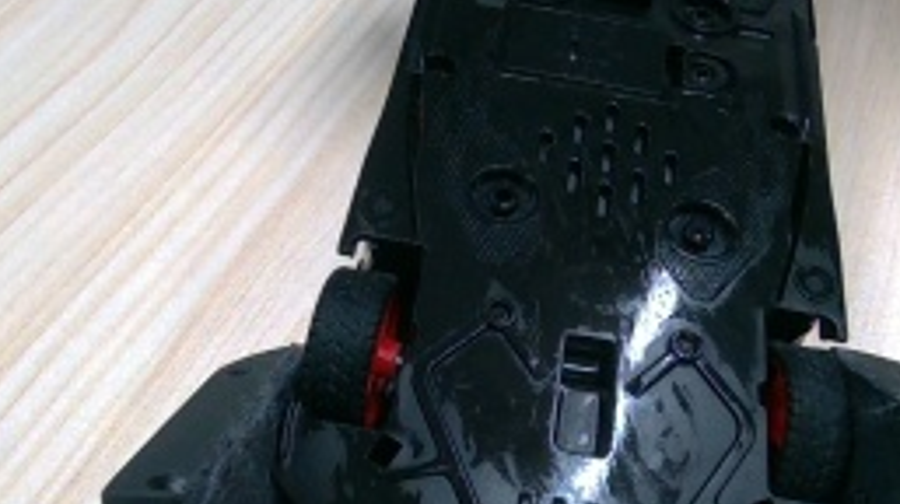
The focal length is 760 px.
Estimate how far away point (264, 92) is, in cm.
17.9
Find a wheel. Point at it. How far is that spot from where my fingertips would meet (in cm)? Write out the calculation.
Where the fingertips would meet: at (562, 397), depth ≈ 11.4 cm
Wheel: at (351, 362), depth ≈ 8.4 cm
Forward = object depth - fingertip depth = 8.4 - 11.4 = -3.0 cm
Right of the fingertips ≈ -2.6 cm
Down from the fingertips ≈ -0.6 cm
Distance = sqrt(forward^2 + right^2 + down^2) = sqrt((-3.0)^2 + (-2.6)^2 + (-0.6)^2) = 4.0 cm
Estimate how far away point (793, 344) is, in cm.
8.9
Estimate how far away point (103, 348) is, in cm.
14.2
